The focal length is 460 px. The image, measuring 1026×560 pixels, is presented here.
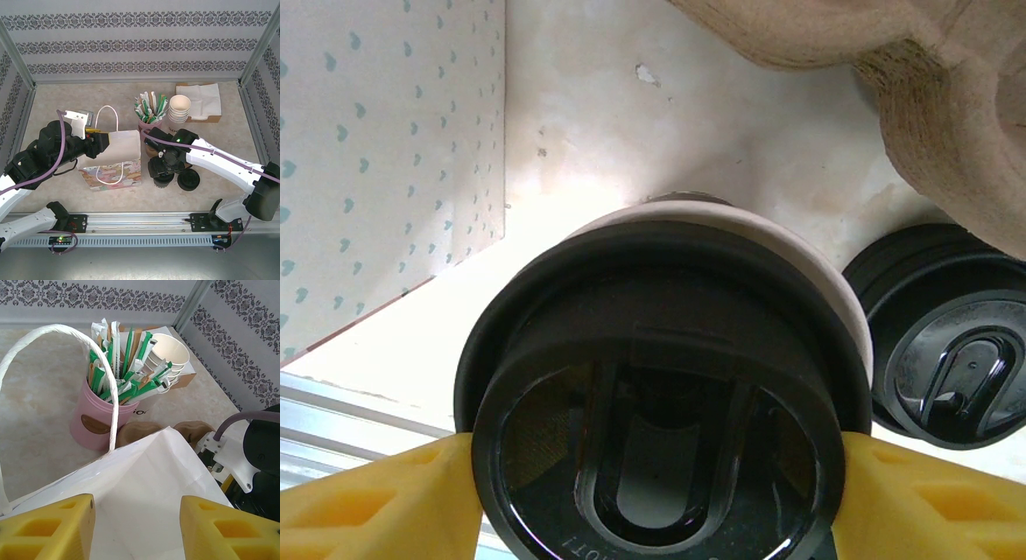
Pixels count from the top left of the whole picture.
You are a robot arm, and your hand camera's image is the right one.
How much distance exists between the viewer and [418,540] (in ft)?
0.220

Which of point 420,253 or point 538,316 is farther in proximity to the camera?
point 420,253

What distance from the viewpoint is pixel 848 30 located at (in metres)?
0.098

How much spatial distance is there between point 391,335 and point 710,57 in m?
0.204

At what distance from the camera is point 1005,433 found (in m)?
0.179

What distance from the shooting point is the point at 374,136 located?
11.1 cm

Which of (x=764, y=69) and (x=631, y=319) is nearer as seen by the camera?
(x=631, y=319)

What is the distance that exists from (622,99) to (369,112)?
0.107 m

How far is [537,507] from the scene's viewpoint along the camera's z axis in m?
0.087

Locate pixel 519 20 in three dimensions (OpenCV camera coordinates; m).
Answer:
(-0.054, -0.107, 0.184)

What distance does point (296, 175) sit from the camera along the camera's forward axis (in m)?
0.091

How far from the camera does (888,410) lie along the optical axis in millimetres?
180

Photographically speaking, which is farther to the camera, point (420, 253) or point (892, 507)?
point (420, 253)

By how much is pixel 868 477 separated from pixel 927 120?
0.305 feet

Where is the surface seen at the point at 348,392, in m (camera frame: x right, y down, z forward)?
(-0.168, 0.059, 0.250)

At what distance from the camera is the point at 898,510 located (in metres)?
0.065

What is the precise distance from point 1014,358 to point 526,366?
184mm
